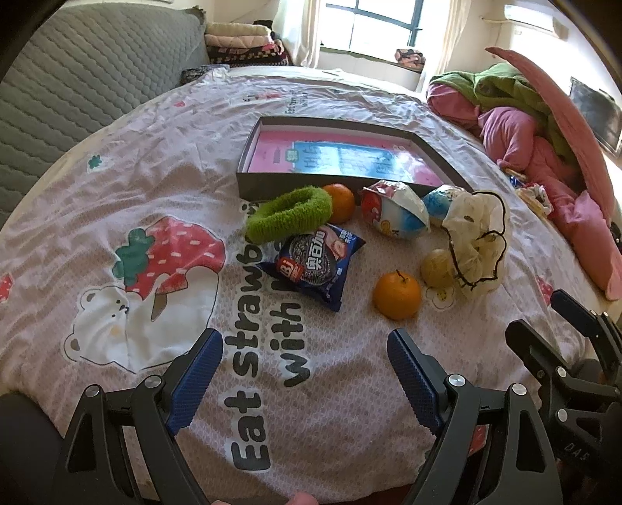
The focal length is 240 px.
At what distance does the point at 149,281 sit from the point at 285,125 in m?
0.352

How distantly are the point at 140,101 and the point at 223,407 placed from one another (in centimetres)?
106.6

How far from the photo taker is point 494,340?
0.159 m

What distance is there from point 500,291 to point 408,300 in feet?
0.446

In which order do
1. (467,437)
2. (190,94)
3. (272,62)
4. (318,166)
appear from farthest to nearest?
1. (272,62)
2. (190,94)
3. (318,166)
4. (467,437)

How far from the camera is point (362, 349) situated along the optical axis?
152 millimetres

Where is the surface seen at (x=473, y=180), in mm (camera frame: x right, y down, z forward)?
(338, -176, 379)

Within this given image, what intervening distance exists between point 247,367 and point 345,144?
14.42 inches

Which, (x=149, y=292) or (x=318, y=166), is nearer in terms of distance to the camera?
(x=149, y=292)

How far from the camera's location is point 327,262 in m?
0.178

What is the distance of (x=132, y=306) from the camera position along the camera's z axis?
0.502ft

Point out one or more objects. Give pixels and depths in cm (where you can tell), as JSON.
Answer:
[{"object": "grey quilted headboard", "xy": [78, 78]}, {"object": "yellowish fruit", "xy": [437, 268], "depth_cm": 18.3}, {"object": "blue cookie packet", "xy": [315, 264], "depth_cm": 17.6}, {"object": "strawberry-print sheet", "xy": [117, 194], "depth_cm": 23.3}, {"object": "green scrunchie", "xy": [288, 214], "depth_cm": 16.8}, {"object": "cream scrunchie", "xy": [476, 241], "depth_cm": 17.7}]

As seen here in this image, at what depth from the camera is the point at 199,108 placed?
1.454 feet

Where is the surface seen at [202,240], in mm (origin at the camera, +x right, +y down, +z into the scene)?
(-88, -22, 187)

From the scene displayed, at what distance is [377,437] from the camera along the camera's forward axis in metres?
0.116

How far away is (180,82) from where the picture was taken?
2.820 feet

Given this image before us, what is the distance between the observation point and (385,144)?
1.279 ft

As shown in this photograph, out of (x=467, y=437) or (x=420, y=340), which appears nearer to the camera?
(x=467, y=437)
